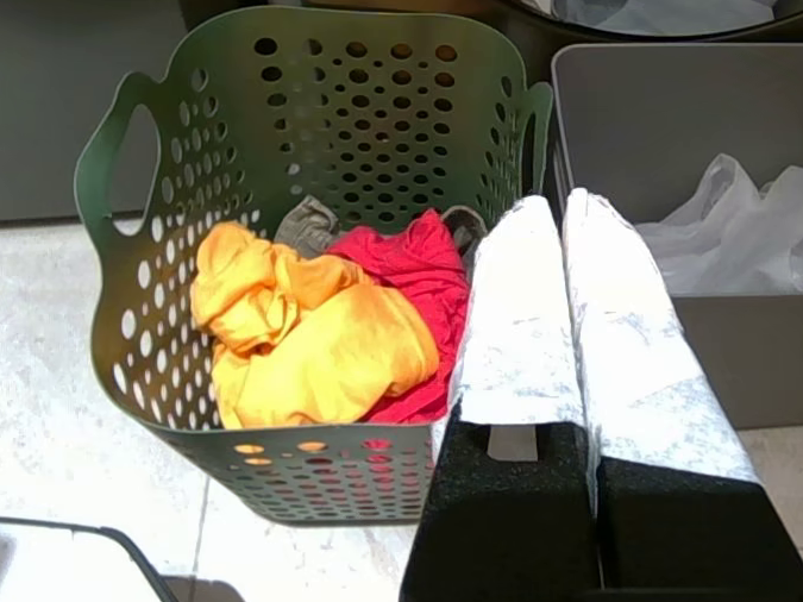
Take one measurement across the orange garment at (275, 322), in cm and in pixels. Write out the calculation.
Physical size: about 17.5 cm
Edges: (199, 327), (417, 314)
Size in the image = sqrt((417 - 199)^2 + (327 - 314)^2) = 218 px
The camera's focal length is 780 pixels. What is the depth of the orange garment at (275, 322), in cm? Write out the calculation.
Distance from the camera = focal length * physical size / size in the image = 780 * 17.5 / 218 = 62.6 cm
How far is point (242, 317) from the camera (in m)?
0.614
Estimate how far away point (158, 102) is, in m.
0.565
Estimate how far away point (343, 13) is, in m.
0.642
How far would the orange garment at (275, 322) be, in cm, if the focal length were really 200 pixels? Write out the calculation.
Distance from the camera = focal length * physical size / size in the image = 200 * 17.5 / 218 = 16.1 cm
